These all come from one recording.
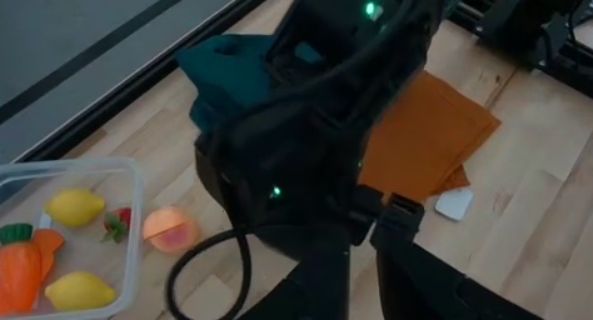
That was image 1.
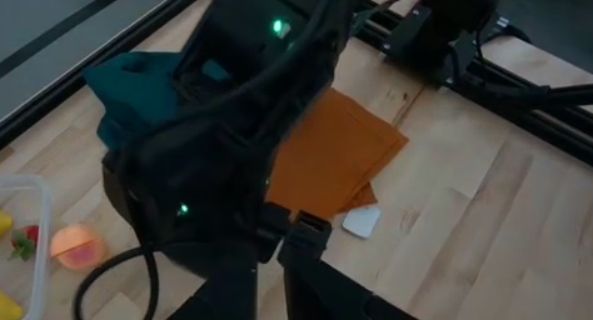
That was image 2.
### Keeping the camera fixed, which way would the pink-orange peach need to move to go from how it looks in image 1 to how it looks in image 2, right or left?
left

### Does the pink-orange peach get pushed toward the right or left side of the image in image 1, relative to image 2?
right

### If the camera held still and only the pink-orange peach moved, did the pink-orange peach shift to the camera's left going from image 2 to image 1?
no

